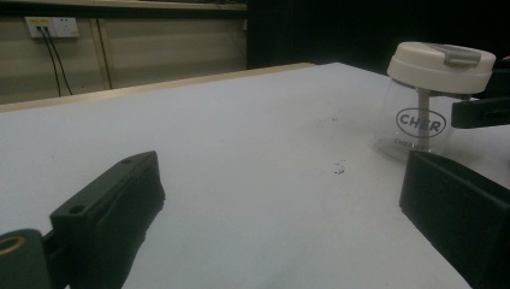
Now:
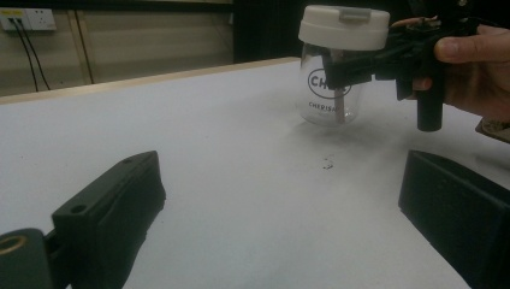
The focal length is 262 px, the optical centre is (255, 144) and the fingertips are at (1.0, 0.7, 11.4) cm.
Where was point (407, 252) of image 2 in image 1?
[415, 255]
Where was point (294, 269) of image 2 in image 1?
[302, 268]
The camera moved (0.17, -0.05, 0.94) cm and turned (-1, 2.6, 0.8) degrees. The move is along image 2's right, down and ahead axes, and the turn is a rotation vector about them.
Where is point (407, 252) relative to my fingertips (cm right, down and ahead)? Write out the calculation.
Match in image 1: (415, 255)
Lens distortion: small
With the camera's turn undone = (415, 255) rotated by (1, -2.6, -0.8) degrees = (400, 245)
Parallax in x = 400 - 407 = -7 px, too small to triangulate
Depth by eye ~ 17.5 cm
Right of the camera ~ 10.3 cm
Down from the camera ~ 7.3 cm
Offset = (right, down, depth) - fingertips = (10.3, 7.3, 17.5) - (1.0, 0.7, 11.4) = (9.3, 6.6, 6.1) cm
Between the fingers? no
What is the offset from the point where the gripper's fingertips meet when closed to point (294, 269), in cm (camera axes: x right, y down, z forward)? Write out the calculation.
Match in image 1: (302, 268)
Lens distortion: small
With the camera's turn undone = (302, 268) rotated by (1, -2.6, -0.8) degrees = (291, 261)
Parallax in y = 261 - 269 = -8 px, too small to triangulate
Depth by eye ~ 15.8 cm
Right of the camera = (x - centre x) * depth / focal length = (294 - 255) * 15.8 / 262 = 2.4 cm
Down from the camera = (y - centre y) * depth / focal length = (269 - 144) * 15.8 / 262 = 7.5 cm
Offset = (right, down, depth) - fingertips = (2.4, 7.5, 15.8) - (1.0, 0.7, 11.4) = (1.4, 6.8, 4.4) cm
Between the fingers? no
